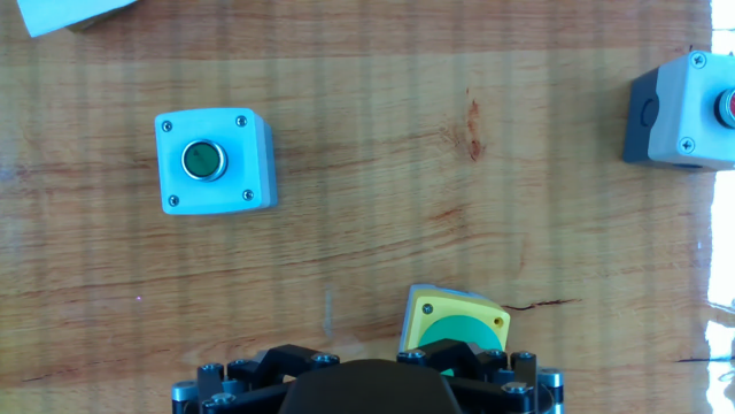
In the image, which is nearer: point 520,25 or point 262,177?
point 262,177

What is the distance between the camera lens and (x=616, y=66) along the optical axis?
448 millimetres

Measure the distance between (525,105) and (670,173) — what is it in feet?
0.46

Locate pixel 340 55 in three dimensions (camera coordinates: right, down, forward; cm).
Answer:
(-2.7, -13.6, 44.5)

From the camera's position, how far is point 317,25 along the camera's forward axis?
444 mm

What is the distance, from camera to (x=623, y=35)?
17.61 inches

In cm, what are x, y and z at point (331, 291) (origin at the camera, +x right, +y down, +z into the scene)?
(-3.5, 6.7, 44.9)

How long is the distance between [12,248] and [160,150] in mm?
187

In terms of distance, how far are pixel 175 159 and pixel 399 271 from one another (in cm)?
20.3

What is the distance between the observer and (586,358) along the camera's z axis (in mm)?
453

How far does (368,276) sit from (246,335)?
11.6 centimetres

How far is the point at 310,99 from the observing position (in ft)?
1.46

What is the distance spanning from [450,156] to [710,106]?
0.626ft

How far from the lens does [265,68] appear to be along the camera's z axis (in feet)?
1.46

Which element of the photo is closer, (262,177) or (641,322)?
(262,177)

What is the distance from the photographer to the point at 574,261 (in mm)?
452

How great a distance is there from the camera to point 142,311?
0.45 m

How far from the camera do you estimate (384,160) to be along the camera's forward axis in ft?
1.47

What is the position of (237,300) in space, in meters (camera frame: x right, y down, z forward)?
(-0.116, 0.074, 0.447)

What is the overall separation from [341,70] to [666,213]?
1.007 ft
